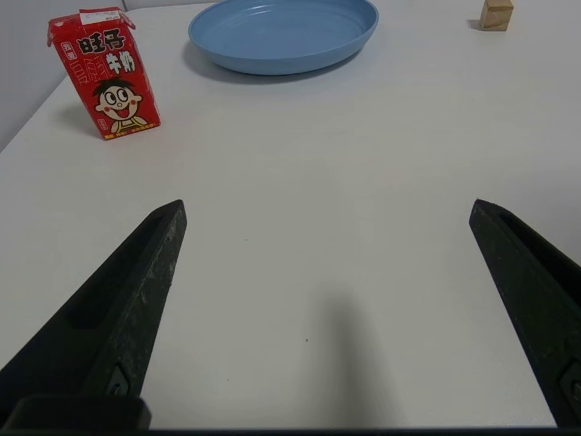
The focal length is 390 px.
Need the closer of the red milk carton near (x=106, y=75) and pixel (x=117, y=361) to the camera. Answer in a sentence.
The closer one is pixel (x=117, y=361).

How far does pixel (x=14, y=34) lie from the point of view of this shot, in cm? No need to be exact. Tell me briefly.
Close to 36 cm.

Give me the depth of pixel (x=39, y=347). [cm] No need to be exact. Tell me briefly.
7 cm.

